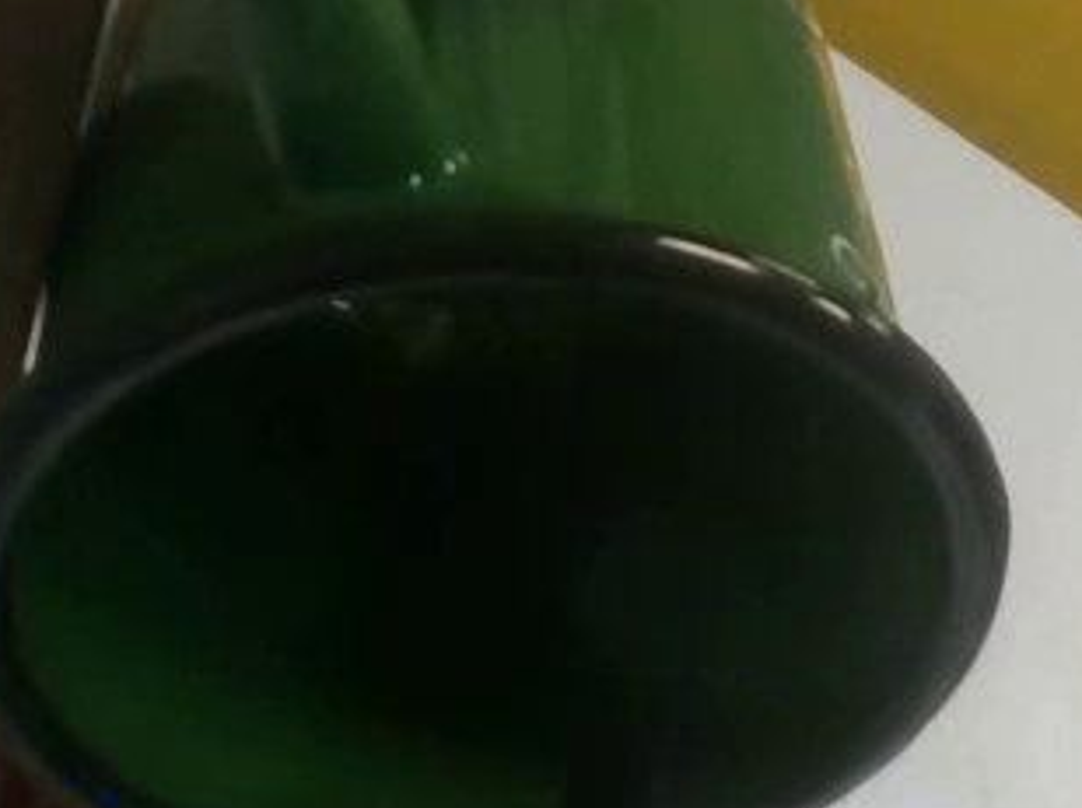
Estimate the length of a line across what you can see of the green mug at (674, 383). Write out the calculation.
Real size ≈ 8.0 cm
Opposite edges: (70, 198), (1000, 483)
Apparent size = √((1000 - 70)² + (483 - 198)²) = 973 px
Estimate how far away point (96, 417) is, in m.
0.155
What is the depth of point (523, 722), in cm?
21.3
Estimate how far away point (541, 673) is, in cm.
21.6
